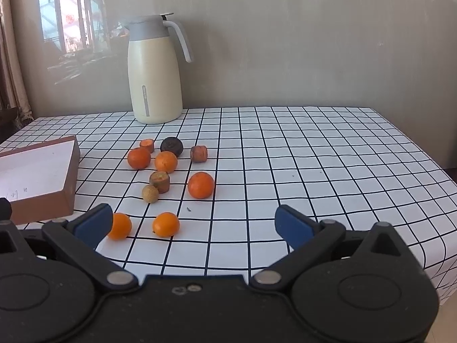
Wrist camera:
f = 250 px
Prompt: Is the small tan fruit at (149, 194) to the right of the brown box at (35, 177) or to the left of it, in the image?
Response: right

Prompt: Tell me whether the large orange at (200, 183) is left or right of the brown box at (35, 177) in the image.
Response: right

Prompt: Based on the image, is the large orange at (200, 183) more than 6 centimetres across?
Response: no

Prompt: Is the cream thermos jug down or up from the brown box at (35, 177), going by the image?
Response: up

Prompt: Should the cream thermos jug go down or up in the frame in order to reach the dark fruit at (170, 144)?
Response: down

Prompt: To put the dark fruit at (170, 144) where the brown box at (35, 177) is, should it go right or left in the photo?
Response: left

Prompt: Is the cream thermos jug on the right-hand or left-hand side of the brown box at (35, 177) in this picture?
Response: right

